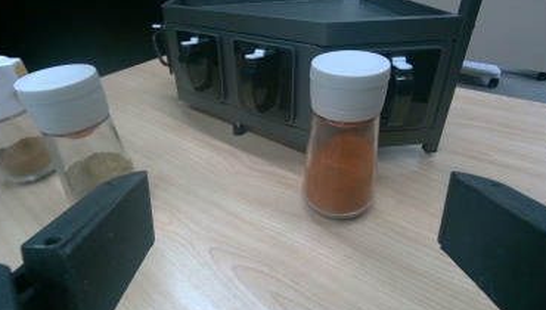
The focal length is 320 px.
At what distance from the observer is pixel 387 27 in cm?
29.6

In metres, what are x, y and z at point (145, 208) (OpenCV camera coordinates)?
(-0.036, 0.015, 0.088)

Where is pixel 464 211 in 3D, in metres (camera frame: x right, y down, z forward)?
(0.053, 0.016, 0.089)

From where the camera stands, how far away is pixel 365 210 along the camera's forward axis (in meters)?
0.30

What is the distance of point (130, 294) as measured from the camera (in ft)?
0.79

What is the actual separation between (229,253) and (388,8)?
38.5 cm

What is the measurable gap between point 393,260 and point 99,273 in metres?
0.24

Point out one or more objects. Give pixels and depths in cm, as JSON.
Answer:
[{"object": "dark grey corner rack", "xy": [301, 40], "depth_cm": 31.3}]

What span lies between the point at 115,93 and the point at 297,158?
15.64 inches

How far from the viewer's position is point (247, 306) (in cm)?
22.9

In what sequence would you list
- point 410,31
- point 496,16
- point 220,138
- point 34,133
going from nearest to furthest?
point 410,31 < point 34,133 < point 220,138 < point 496,16

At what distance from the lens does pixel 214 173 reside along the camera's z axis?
368 mm

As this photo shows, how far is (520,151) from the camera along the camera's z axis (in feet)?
1.24

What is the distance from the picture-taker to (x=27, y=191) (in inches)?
14.01

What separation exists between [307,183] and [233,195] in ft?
0.27

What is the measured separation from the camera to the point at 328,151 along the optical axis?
26.4 cm

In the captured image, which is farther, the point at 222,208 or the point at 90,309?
the point at 222,208

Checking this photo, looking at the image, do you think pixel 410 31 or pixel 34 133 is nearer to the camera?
pixel 410 31
